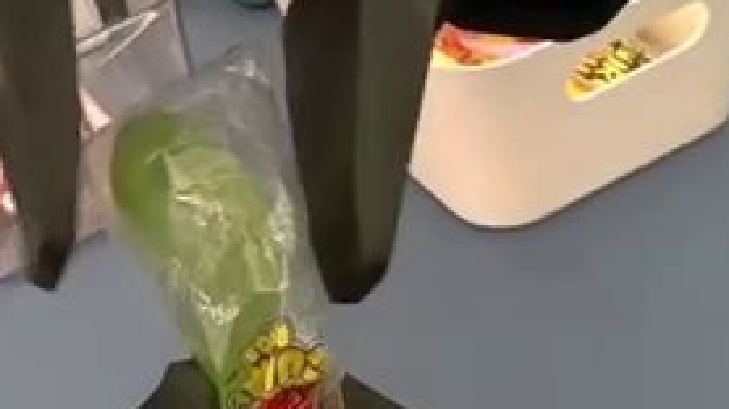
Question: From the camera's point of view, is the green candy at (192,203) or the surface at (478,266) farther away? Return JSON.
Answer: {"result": "surface at (478,266)"}

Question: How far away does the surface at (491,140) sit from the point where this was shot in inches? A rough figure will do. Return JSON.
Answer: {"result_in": 13}

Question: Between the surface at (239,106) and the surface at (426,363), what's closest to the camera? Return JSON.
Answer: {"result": "surface at (239,106)"}

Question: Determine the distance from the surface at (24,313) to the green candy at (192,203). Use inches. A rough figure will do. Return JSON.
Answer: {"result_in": 11}

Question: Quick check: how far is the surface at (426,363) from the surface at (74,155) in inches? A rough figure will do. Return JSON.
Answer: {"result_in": 9}

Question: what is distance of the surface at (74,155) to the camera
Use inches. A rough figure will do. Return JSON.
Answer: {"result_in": 4}

